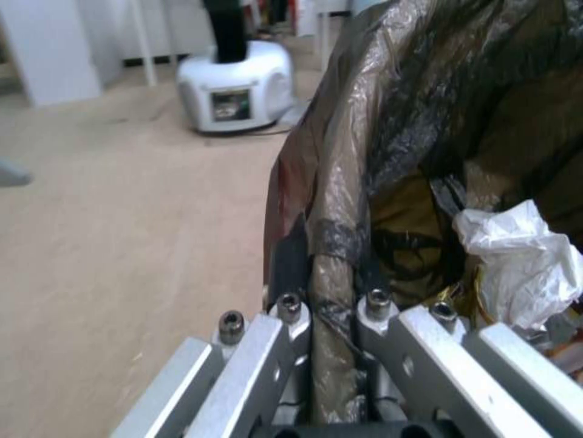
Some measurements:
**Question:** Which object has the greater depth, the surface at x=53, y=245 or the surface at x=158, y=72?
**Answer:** The surface at x=158, y=72

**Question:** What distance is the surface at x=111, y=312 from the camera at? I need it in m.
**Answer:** Approx. 0.65 m

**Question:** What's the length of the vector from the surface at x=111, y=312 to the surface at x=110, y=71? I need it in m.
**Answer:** Approx. 1.97 m

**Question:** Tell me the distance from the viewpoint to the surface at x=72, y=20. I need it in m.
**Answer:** Approx. 1.62 m

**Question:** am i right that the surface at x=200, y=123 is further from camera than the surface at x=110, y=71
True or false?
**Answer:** False

